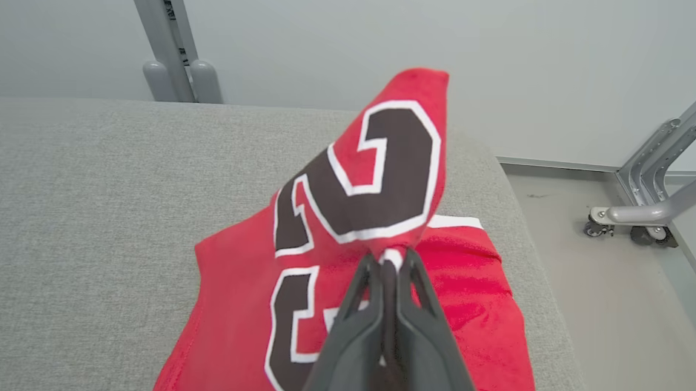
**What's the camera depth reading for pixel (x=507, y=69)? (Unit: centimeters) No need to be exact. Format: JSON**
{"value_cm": 61}

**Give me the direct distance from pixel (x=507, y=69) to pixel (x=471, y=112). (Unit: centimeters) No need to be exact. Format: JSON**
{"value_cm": 11}

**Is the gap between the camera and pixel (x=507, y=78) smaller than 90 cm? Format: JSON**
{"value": true}

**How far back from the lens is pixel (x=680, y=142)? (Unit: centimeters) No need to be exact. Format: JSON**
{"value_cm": 71}

